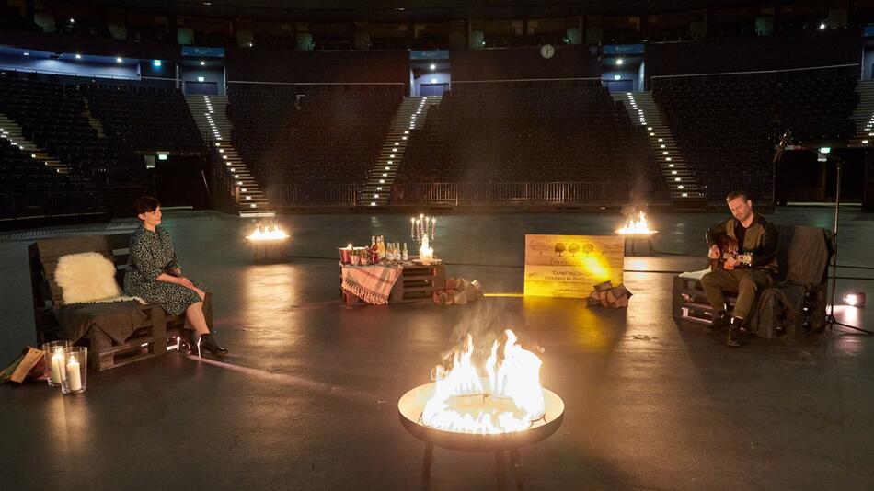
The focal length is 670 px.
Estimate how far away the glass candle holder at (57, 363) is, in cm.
539.5
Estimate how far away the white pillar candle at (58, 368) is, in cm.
535.9
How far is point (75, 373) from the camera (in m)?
5.281
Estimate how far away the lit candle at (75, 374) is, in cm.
527.0
